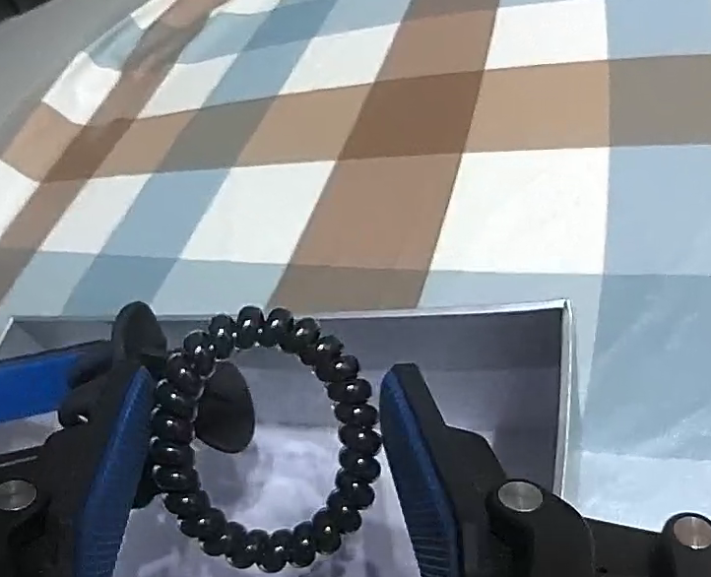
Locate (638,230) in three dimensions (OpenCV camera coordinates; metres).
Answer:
(0.100, -0.018, 0.197)

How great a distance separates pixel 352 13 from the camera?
1.245 ft

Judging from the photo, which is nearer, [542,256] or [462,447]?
[462,447]

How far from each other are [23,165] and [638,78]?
41.3 centimetres

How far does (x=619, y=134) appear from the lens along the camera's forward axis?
0.744ft

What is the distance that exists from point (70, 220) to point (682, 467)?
0.349 m

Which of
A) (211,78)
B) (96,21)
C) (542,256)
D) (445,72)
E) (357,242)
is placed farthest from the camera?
(96,21)

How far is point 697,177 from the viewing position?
19.9 centimetres

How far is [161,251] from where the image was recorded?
0.954 ft

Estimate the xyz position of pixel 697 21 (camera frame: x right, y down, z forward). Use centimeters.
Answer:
(17.7, -12.5, 24.8)

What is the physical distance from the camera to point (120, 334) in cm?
14.5

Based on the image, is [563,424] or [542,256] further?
[542,256]

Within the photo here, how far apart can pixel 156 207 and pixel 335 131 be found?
0.108 meters

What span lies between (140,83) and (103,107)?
37 mm

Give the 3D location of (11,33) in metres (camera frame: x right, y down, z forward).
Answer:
(-0.436, -0.322, 0.637)

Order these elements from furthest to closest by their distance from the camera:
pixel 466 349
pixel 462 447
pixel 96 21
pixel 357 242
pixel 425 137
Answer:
pixel 96 21, pixel 425 137, pixel 357 242, pixel 466 349, pixel 462 447

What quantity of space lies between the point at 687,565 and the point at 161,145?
36.3 centimetres

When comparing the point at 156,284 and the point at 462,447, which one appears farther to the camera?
the point at 156,284

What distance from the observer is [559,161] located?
0.756 ft

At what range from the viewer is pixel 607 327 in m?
0.181

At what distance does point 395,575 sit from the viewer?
156 millimetres

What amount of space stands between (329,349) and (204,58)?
366 millimetres

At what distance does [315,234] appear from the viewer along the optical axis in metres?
0.258
